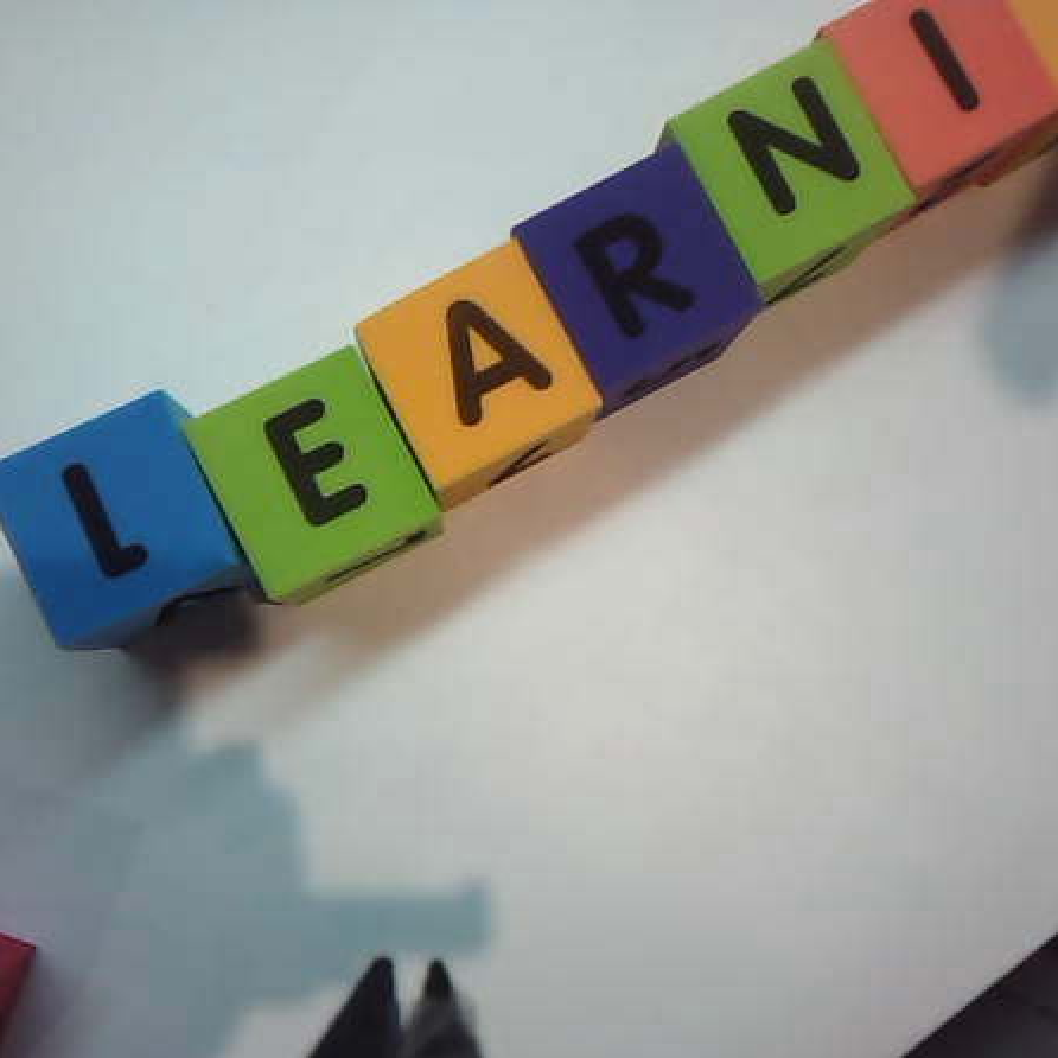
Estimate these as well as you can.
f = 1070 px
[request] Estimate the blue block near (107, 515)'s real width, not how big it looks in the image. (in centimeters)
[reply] 4.9
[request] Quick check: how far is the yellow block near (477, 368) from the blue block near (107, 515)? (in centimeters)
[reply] 10.0
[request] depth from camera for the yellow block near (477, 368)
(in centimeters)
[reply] 27.9
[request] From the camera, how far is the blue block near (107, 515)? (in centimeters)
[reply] 27.0
